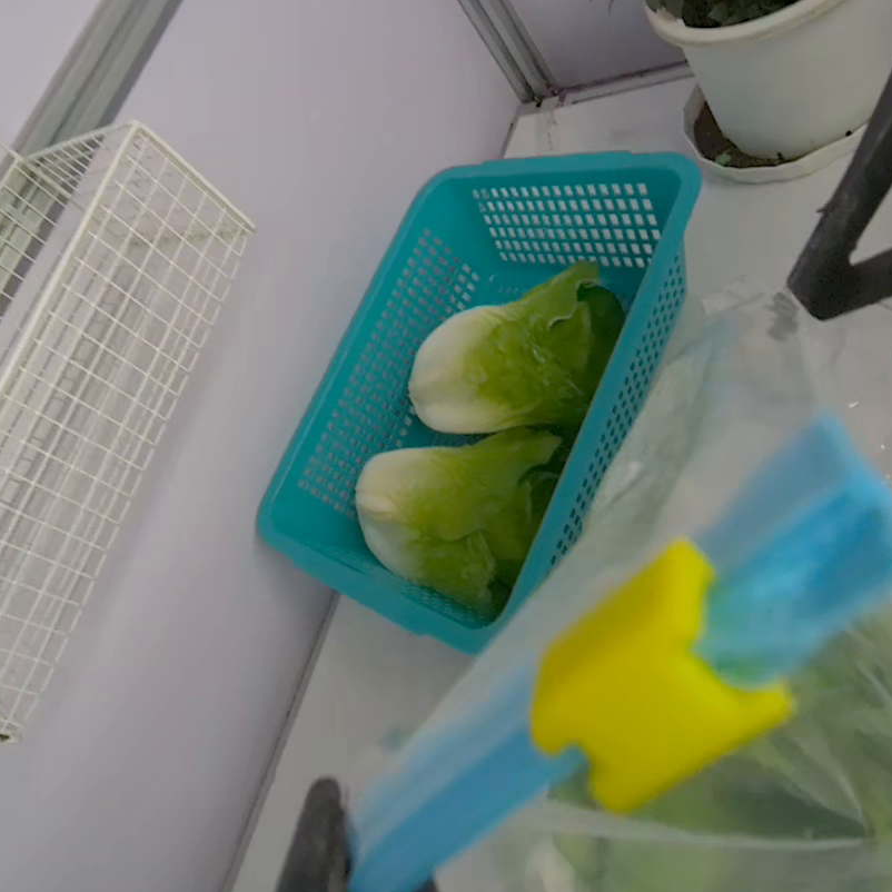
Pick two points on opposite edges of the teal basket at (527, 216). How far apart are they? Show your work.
Physical size ≈ 35.8 cm
Edge pixels: (374, 610), (600, 153)
Size in pixels = √((600 − 374)² + (610 − 153)²) = 510 px
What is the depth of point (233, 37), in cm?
57.9
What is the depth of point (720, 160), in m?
0.613
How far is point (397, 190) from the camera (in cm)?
72.0
